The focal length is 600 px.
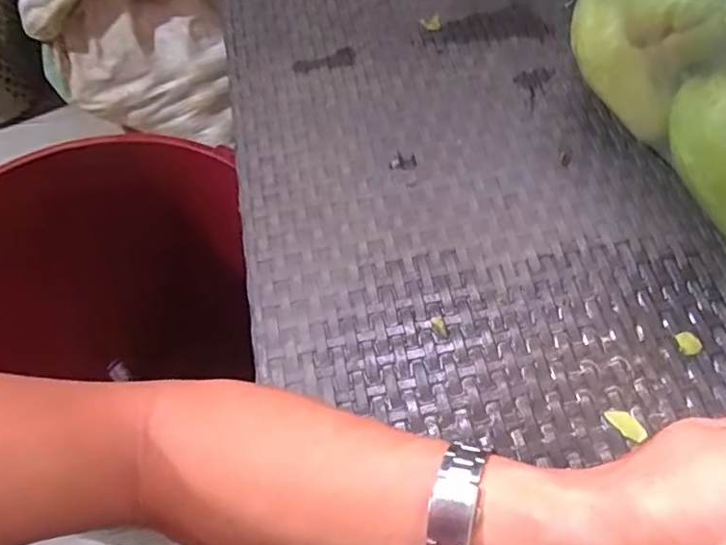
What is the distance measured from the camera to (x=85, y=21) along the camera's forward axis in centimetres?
119.7

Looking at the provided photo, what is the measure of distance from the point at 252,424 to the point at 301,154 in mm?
250

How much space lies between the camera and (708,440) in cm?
21.4

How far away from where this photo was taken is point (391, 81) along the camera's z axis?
53.0 cm

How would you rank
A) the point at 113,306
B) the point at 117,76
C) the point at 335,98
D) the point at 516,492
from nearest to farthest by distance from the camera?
the point at 516,492
the point at 335,98
the point at 113,306
the point at 117,76

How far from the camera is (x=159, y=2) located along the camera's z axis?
124.8cm

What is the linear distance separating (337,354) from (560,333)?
0.151 meters

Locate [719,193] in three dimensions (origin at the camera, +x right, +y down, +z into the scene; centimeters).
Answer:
(23.3, -5.1, 36.4)

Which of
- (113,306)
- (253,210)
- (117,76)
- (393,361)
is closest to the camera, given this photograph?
(393,361)

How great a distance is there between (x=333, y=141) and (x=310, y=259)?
108 mm

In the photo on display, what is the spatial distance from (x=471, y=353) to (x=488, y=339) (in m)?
0.015

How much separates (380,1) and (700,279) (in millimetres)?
390

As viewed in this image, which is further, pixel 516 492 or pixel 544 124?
pixel 544 124

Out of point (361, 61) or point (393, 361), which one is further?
point (361, 61)

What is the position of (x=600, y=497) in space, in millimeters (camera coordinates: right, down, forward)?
(92, 87, 217)

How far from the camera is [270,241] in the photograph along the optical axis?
448 millimetres

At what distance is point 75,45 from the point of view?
1246 millimetres

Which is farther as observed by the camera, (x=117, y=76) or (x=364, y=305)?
(x=117, y=76)

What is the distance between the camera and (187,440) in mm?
297

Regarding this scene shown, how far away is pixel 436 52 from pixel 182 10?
0.893m

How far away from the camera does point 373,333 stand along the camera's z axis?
0.400 metres

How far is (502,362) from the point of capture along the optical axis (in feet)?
1.261

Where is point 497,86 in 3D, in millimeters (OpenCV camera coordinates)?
(118, -159, 512)
